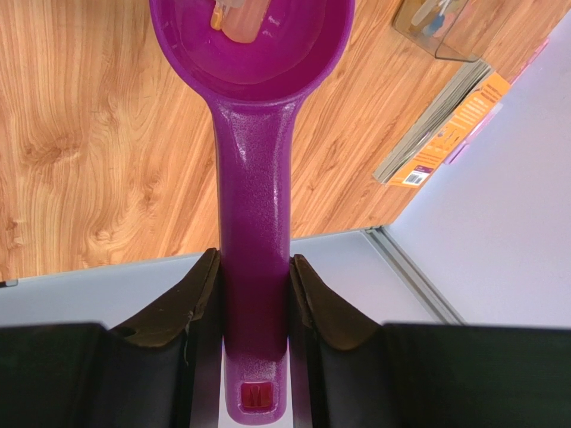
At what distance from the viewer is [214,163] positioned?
1.285 feet

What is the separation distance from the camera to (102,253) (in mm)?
400

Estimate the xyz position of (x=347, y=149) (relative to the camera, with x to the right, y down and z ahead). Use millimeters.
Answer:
(79, -83, 498)

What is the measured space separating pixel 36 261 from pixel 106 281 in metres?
0.114

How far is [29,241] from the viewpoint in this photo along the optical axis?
13.30 inches

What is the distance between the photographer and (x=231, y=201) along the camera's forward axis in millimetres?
106

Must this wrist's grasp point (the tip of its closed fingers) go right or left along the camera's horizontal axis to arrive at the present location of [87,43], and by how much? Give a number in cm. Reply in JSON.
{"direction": "left", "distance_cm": 12.2}

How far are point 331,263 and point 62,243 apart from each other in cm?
45.8

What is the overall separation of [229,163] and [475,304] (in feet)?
2.280

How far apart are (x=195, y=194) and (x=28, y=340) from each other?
387mm

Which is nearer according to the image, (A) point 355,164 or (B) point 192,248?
(B) point 192,248

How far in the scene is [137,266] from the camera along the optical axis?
0.496m

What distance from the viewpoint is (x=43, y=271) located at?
0.374m

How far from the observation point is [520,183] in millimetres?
610

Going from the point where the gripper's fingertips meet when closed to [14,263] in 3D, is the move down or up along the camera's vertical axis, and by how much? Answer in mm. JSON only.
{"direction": "down", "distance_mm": 30}

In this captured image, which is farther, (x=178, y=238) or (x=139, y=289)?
(x=139, y=289)

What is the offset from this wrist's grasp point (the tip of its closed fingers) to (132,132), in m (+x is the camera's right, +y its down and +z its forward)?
(-0.118, -0.085, 0.165)

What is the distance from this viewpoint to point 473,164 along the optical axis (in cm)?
65.7

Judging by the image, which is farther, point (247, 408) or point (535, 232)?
point (535, 232)

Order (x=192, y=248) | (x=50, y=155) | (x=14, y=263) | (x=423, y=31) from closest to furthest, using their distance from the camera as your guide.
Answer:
(x=50, y=155), (x=14, y=263), (x=423, y=31), (x=192, y=248)

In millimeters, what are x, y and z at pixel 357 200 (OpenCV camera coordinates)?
(111, -22, 612)

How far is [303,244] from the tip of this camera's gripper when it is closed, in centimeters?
55.0

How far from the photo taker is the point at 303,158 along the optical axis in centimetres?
46.2

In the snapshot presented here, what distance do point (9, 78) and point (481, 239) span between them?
676 mm

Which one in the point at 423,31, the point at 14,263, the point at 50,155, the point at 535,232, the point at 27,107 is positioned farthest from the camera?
the point at 535,232

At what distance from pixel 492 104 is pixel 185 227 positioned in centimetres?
47.3

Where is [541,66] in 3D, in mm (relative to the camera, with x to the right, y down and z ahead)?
(372, -215, 580)
